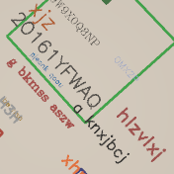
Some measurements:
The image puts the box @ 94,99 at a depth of 6.5 inches.
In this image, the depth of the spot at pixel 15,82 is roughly 6.4 inches.
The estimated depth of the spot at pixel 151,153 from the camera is 6.6 inches.
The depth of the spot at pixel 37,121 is 6.4 inches.
